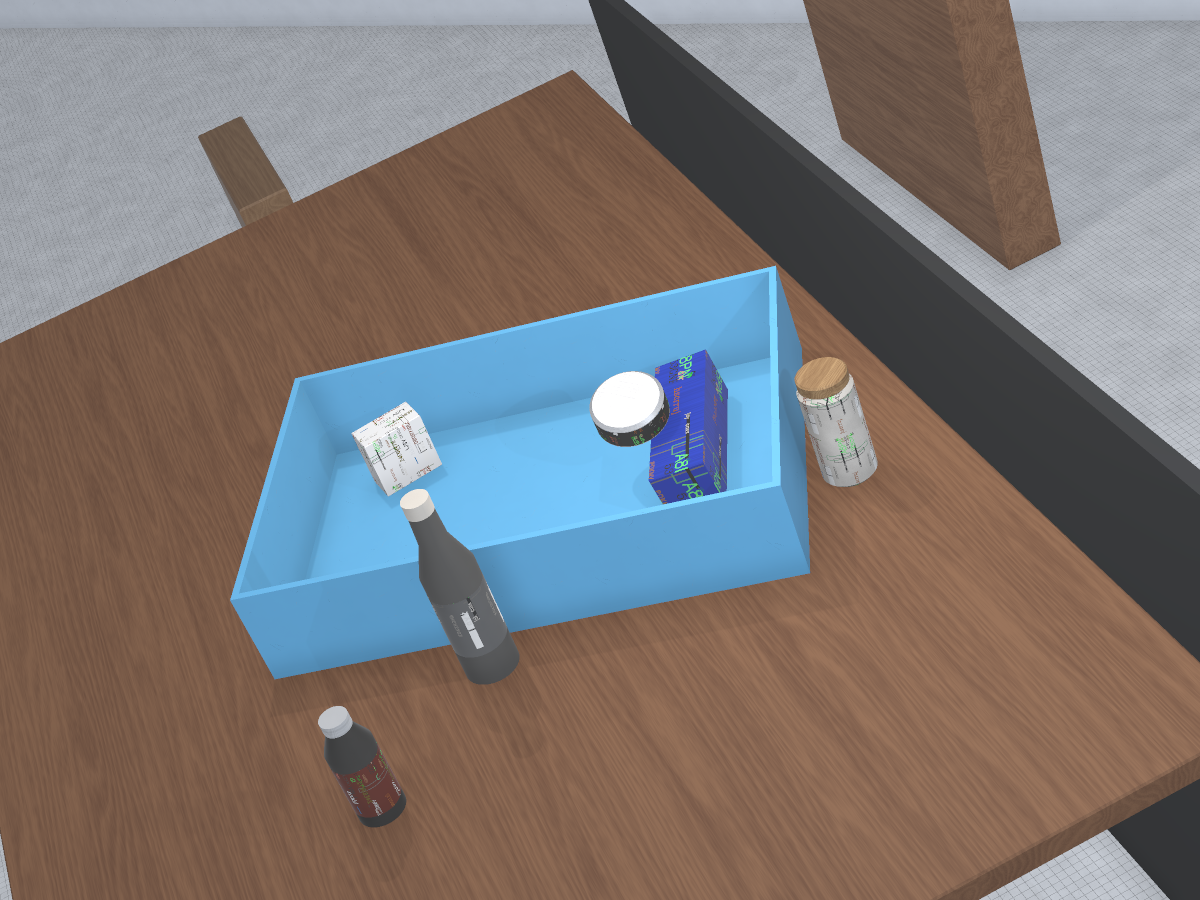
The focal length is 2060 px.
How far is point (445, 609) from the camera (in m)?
2.07
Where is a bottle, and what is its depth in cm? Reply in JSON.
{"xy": [460, 595], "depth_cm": 206.0}
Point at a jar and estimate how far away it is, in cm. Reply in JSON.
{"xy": [835, 422], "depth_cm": 213.9}
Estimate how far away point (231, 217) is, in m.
4.80
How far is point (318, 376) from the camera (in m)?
2.48
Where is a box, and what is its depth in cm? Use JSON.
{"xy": [691, 431], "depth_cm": 224.1}
